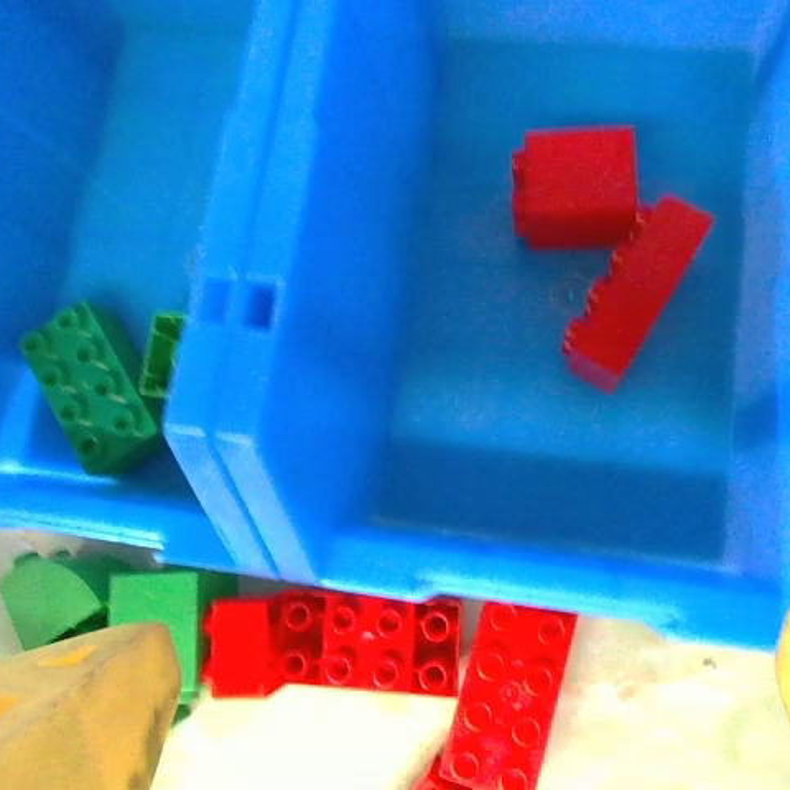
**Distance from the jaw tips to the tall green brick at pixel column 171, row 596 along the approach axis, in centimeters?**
9.9 centimeters

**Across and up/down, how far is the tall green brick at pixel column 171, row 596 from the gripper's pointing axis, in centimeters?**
left by 10.1 centimeters / down by 8.0 centimeters

